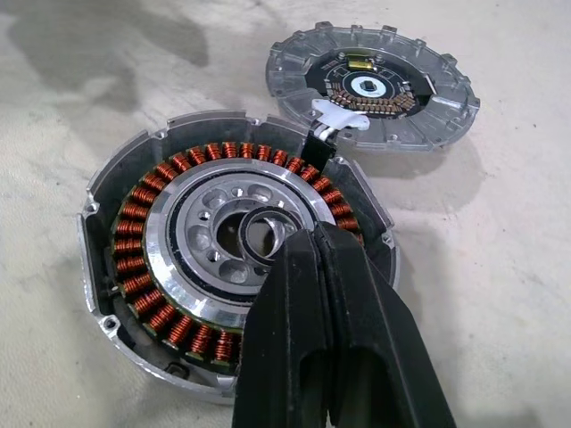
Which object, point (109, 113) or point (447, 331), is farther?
point (109, 113)

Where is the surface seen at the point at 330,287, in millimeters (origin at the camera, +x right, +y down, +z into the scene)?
(10, 14, 69)

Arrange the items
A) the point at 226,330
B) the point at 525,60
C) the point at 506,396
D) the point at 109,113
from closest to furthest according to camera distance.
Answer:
1. the point at 226,330
2. the point at 506,396
3. the point at 109,113
4. the point at 525,60

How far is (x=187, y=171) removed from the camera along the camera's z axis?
12.0 cm

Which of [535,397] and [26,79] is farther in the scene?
[26,79]

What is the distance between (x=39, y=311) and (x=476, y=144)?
8.53 inches

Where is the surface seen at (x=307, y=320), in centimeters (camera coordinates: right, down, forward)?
(0.4, 1.8, 6.0)

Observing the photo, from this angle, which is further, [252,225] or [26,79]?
[26,79]

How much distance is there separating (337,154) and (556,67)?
0.241 meters

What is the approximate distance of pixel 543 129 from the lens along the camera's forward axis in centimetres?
21.5

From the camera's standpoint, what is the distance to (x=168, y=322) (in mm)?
96

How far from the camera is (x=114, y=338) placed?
0.084 metres

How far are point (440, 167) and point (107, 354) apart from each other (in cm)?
16.8

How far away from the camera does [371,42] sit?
0.177 m

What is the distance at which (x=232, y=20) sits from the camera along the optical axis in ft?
0.710

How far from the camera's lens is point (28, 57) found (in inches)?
6.59

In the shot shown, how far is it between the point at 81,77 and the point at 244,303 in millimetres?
142

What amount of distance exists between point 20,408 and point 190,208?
0.071m

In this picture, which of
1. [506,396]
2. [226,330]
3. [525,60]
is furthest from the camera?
[525,60]

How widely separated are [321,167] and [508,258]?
9.6 centimetres

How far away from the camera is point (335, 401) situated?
63mm

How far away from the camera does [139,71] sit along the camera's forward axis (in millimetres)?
176

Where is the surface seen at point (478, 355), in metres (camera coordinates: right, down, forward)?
(0.073, 0.052, 0.129)
